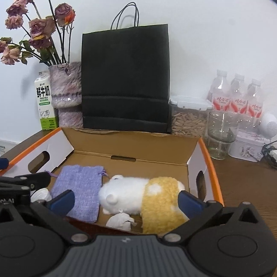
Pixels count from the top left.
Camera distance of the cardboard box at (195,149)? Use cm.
32.1 cm.

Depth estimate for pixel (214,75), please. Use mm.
437 mm.

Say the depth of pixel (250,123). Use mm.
409 mm.

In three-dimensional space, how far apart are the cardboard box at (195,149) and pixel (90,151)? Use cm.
24.6 cm.

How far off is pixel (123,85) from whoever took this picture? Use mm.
415 mm.

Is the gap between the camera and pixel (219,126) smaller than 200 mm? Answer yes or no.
No.

